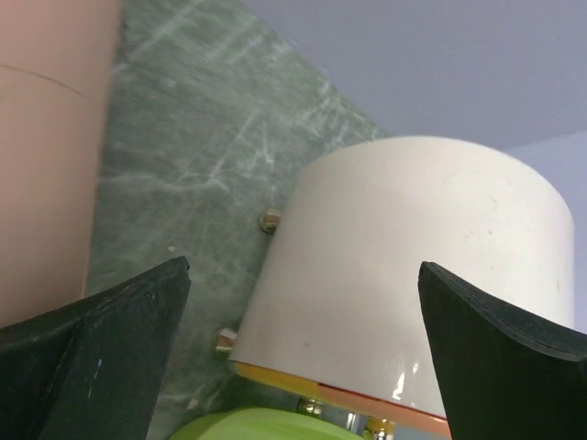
further back: pixel (x=382, y=23) or pixel (x=496, y=247):
Pixel (x=382, y=23).
pixel (x=346, y=373)/pixel (x=550, y=398) farther from lens:
Pixel (x=346, y=373).
pixel (x=303, y=200) camera range:
30 centimeters.
depth reading for pixel (x=484, y=344):
9 centimeters.
pixel (x=539, y=53) camera depth:
38 centimeters.
